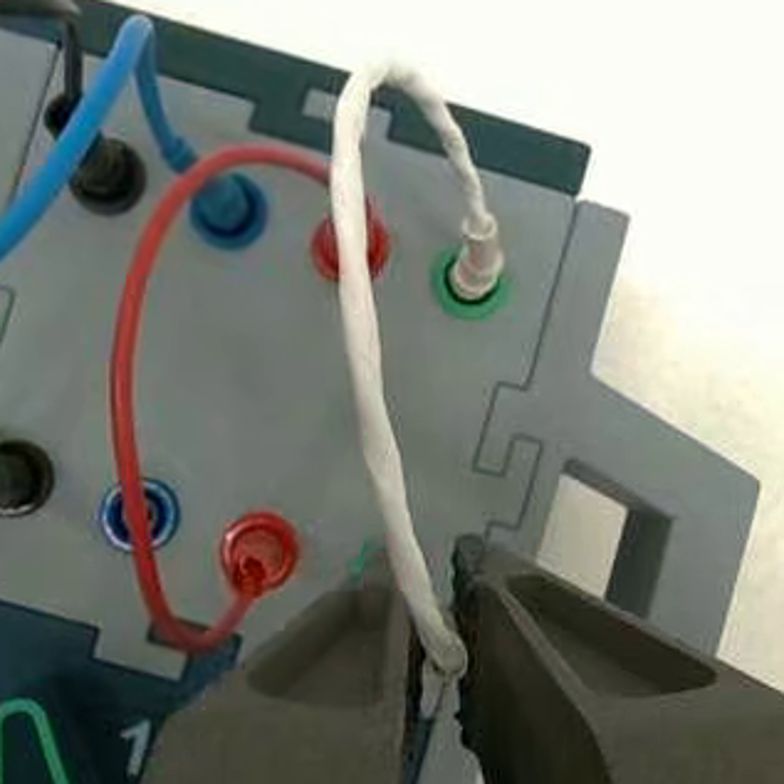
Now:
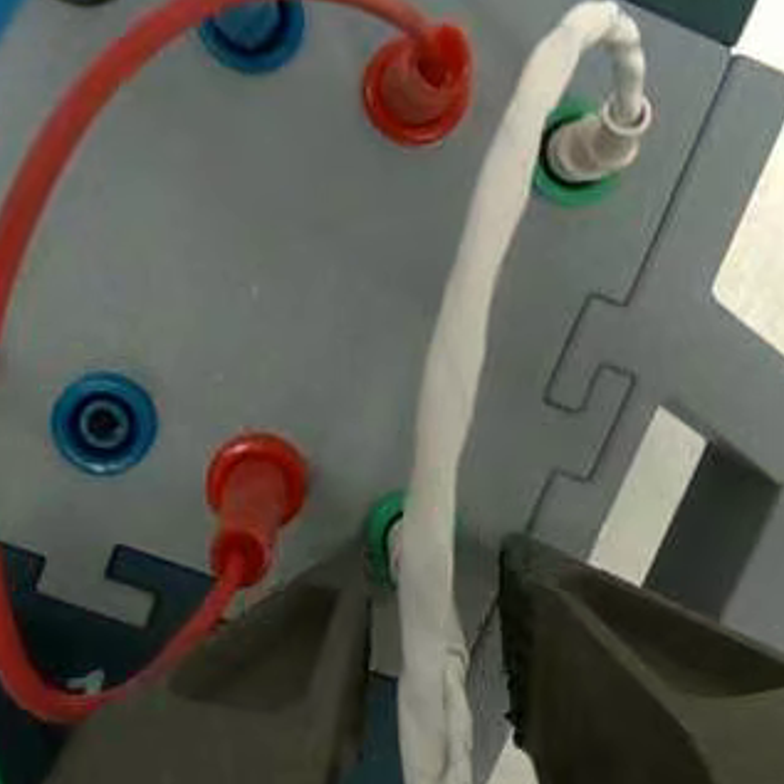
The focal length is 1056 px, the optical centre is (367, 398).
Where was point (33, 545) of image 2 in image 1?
[88, 618]
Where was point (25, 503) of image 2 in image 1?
[82, 584]
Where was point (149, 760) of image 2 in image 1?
on the gripper
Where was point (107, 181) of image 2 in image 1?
[133, 335]
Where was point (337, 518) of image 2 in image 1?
[324, 572]
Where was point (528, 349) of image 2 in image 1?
[457, 430]
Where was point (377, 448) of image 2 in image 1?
[352, 517]
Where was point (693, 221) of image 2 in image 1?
[568, 322]
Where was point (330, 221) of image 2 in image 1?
[297, 348]
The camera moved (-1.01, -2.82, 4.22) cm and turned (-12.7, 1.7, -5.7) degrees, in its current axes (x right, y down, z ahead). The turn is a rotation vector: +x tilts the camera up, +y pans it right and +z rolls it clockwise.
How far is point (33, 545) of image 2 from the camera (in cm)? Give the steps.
Match in image 1: (88, 618)
Lens distortion: small
Corrected for the turn = (88, 618) rotated by (12.7, -1.7, 5.7) degrees = (51, 352)
Disparity in y = 352 - 545 = -193 px
Pixels from centre = 352 - 398 = -46 px
Depth = (focal length * move down - pixels from centre * move ahead) / disparity = (1056 * (-2.82) - (-46) * 4.22) / (-193) = (-2977.92 - (-194.12)) / (-193) = -2783.8 / (-193) = 14.4 cm
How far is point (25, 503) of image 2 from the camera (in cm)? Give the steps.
Match in image 1: (82, 584)
Lens distortion: small
Corrected for the turn = (82, 584) rotated by (12.7, -1.7, 5.7) degrees = (46, 318)
Disparity in y = 318 - 503 = -185 px
Pixels from centre = 318 - 398 = -80 px
Depth = (focal length * move down - pixels from centre * move ahead) / disparity = (1056 * (-2.82) - (-80) * 4.22) / (-185) = (-2977.92 - (-337.6)) / (-185) = -2640.32 / (-185) = 14.3 cm
